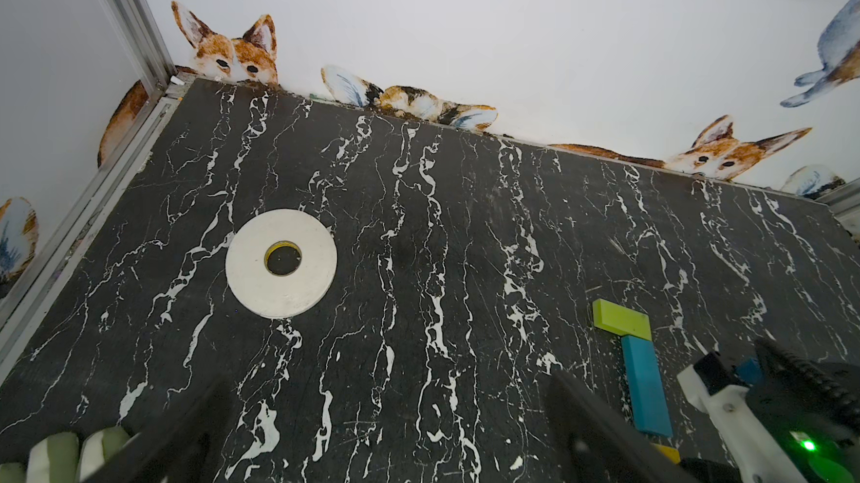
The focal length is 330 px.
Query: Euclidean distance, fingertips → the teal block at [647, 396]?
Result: 39.1 centimetres.
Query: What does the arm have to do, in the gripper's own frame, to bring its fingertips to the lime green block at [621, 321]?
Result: 27.3 centimetres right, then 20.0 centimetres down, then 22.1 centimetres forward.
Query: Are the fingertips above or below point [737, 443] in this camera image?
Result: Above.
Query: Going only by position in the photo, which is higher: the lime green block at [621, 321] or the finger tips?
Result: The lime green block at [621, 321].
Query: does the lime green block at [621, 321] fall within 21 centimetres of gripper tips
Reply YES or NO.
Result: NO.
